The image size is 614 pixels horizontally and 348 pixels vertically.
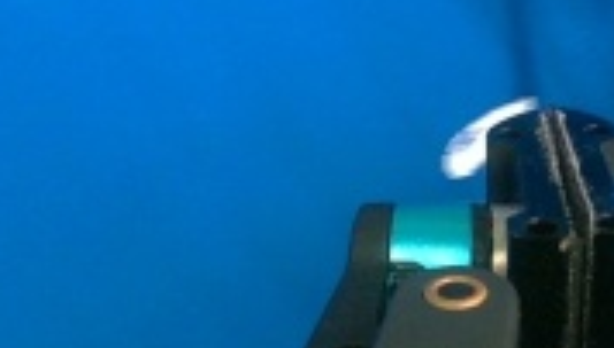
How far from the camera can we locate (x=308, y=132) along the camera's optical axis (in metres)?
0.136

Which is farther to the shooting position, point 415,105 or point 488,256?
point 415,105

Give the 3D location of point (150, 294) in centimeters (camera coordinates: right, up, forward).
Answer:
(-2.4, -2.0, 12.9)

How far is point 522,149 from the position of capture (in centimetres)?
10.0

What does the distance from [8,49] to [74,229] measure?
0.123 ft

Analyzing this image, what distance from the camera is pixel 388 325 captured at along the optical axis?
0.070 m

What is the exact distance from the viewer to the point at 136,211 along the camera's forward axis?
135mm

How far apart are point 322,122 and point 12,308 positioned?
5.8cm

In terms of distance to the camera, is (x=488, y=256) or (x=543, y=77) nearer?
(x=488, y=256)

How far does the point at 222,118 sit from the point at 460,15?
0.048 metres

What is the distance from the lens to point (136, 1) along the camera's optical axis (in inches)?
5.89

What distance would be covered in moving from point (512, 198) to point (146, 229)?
0.064 metres

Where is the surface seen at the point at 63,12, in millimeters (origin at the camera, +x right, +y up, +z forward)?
(-43, 30, 151)

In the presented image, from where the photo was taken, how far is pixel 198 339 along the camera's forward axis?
0.125 m

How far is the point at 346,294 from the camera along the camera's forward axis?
84 millimetres

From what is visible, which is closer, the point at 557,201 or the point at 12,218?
the point at 557,201

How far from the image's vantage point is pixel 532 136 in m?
0.104

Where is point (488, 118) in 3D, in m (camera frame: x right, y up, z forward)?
(0.033, 0.010, 0.133)

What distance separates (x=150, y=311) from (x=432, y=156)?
5.3cm

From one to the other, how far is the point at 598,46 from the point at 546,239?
0.065 meters

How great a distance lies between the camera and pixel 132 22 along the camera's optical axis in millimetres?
148
